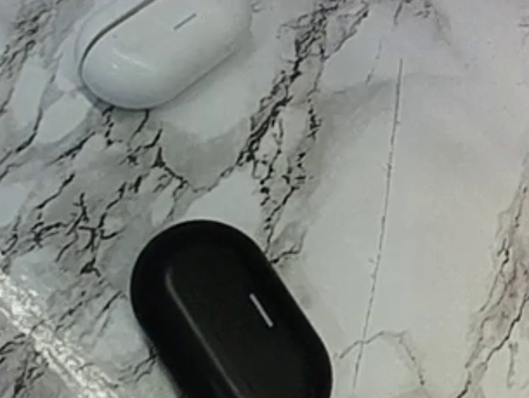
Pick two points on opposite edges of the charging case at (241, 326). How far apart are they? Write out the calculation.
Real size ≈ 3.8 cm
Edges: (170, 373), (291, 295)
Size in the image = √((291 - 170)² + (373 - 295)²) = 144 px
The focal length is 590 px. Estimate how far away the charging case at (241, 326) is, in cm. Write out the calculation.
Distance from the camera = focal length × real size / size in the image = 590 × 3.8 / 144 = 15.6 cm
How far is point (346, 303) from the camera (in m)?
0.176
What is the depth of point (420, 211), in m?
0.194
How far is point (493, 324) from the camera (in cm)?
17.8
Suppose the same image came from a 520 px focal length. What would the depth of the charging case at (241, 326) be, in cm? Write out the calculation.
Distance from the camera = focal length × real size / size in the image = 520 × 3.8 / 144 = 13.7 cm
